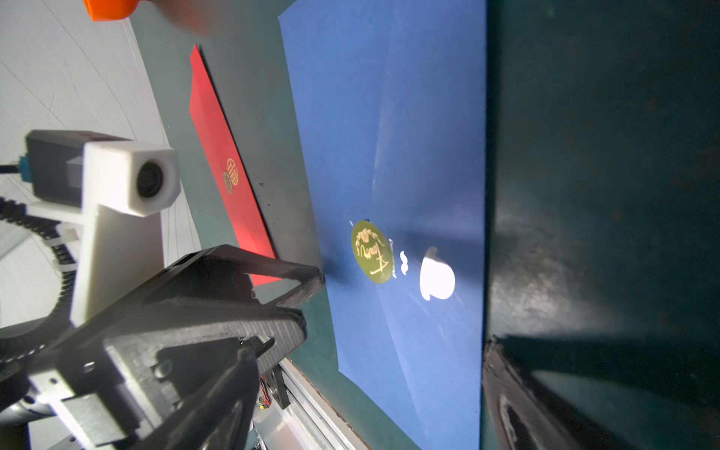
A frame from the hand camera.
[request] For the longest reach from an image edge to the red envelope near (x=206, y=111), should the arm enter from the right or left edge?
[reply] right
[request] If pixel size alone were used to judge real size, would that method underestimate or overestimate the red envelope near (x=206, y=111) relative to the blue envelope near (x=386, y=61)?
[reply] underestimate
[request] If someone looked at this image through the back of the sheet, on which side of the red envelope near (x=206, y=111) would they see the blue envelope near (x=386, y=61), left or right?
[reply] left
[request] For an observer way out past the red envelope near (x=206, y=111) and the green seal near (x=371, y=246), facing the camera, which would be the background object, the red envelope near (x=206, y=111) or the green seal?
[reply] the green seal
